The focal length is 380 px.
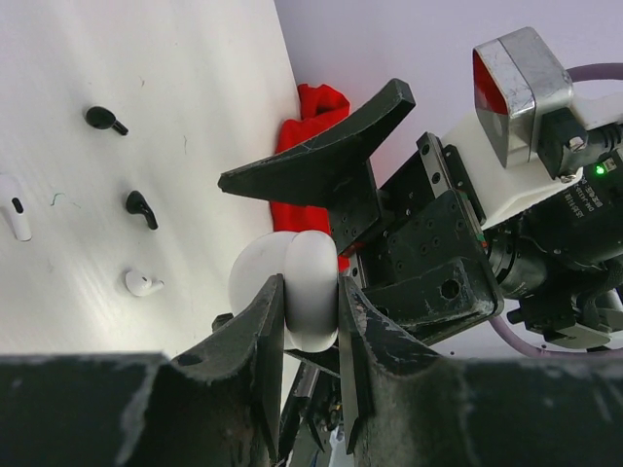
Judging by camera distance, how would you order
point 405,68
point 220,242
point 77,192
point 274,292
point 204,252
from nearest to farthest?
point 274,292
point 77,192
point 204,252
point 220,242
point 405,68

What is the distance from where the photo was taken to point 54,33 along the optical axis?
0.221m

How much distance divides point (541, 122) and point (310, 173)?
0.128 m

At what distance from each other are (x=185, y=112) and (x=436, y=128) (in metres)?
0.490

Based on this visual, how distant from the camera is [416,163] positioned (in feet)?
0.702

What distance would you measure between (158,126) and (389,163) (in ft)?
1.677

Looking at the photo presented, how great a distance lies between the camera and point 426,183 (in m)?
0.207

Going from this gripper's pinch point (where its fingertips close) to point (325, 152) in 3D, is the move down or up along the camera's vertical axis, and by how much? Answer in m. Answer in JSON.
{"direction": "up", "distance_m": 0.066}

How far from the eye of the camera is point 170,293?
0.934 feet

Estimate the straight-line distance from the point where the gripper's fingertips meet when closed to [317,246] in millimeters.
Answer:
16

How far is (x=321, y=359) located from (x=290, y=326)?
7.7 centimetres

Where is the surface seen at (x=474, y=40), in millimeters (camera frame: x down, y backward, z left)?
(-314, -612, -256)

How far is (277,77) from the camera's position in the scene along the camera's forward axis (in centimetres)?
56.1

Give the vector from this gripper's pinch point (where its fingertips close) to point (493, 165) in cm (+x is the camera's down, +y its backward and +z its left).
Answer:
(-5.0, -2.2, -8.2)

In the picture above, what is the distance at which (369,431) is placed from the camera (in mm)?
72

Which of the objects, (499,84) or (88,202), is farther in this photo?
(88,202)

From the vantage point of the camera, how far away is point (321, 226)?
51.6 centimetres

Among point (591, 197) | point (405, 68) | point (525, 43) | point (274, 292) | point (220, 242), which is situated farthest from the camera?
point (405, 68)

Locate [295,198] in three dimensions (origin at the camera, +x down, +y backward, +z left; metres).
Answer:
(-0.022, -0.251, 0.014)

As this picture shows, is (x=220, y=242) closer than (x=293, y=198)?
No

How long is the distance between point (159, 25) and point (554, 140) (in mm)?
313

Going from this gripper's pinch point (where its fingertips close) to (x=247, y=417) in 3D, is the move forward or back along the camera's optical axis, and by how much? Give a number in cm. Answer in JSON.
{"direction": "back", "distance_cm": 8.7}

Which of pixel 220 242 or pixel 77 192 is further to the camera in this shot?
pixel 220 242

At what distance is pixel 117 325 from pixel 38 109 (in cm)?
13.2

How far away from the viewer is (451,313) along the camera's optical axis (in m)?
0.144

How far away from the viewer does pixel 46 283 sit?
0.196 meters

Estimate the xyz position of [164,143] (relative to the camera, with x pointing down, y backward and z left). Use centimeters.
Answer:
(-7.1, -30.1, 12.1)
